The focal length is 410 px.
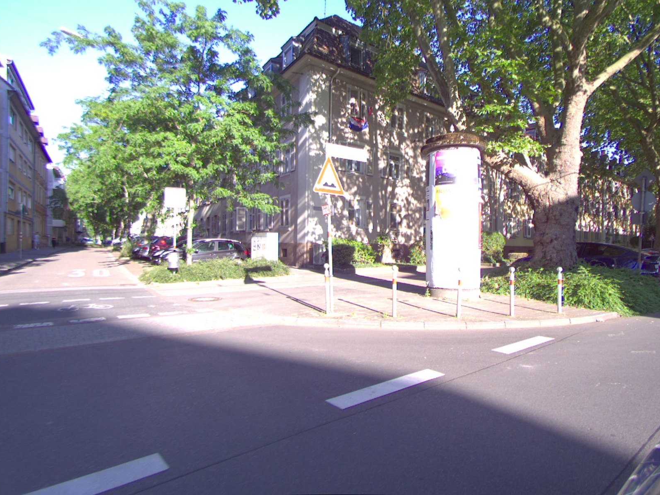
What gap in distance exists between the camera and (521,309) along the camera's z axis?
8705mm

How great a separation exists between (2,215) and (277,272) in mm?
26097

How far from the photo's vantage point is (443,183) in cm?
1039

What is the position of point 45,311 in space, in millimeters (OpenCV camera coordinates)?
(-5178, 1121, 7607)

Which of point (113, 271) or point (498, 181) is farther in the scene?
point (498, 181)

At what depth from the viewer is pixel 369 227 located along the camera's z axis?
23.3 m

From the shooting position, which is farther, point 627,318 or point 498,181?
point 498,181

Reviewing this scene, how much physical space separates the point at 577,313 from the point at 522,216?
29630mm

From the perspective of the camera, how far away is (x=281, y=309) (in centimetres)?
835

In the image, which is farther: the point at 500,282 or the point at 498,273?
the point at 498,273

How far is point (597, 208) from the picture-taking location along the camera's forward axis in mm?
46458

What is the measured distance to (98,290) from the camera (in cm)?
1131

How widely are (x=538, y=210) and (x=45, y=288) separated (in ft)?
49.7

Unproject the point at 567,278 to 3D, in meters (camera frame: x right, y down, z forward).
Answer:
(6.06, 0.77, 10.29)

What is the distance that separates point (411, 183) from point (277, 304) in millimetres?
18297

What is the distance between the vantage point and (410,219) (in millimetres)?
25453

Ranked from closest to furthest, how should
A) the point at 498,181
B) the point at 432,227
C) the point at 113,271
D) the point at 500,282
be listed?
1. the point at 432,227
2. the point at 500,282
3. the point at 113,271
4. the point at 498,181

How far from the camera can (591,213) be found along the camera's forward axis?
45345 millimetres

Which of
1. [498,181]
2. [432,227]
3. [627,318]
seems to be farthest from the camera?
[498,181]

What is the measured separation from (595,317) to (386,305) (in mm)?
4292

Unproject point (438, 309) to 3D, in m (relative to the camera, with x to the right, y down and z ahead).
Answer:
(2.28, 1.24, 8.52)

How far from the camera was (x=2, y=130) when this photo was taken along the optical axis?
30.2 metres

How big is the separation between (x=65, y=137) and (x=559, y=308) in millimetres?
29728
